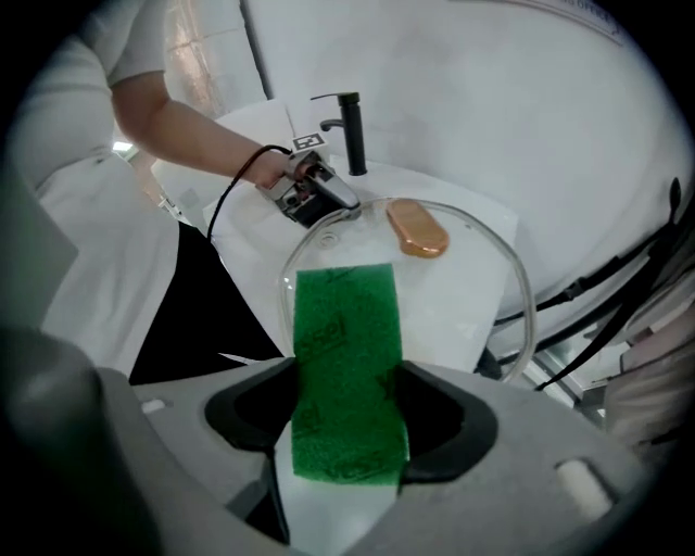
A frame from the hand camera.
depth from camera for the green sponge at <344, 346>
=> 8.9 centimetres
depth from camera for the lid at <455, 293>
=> 17.4 centimetres
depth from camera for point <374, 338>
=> 9.0 centimetres
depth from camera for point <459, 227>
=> 21.6 centimetres
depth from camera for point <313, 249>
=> 23.5 centimetres
